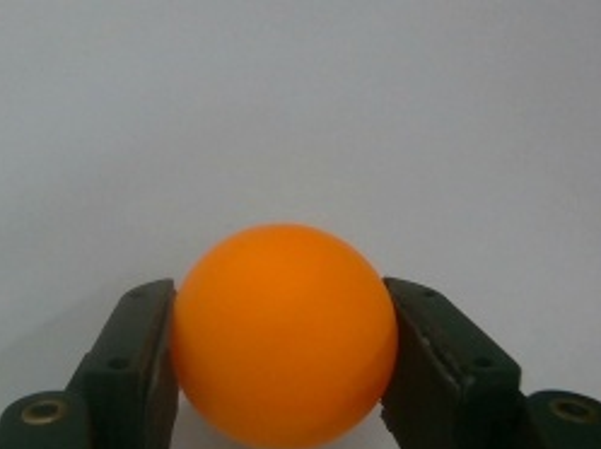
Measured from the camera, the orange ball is 8cm away.
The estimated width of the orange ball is 4cm.
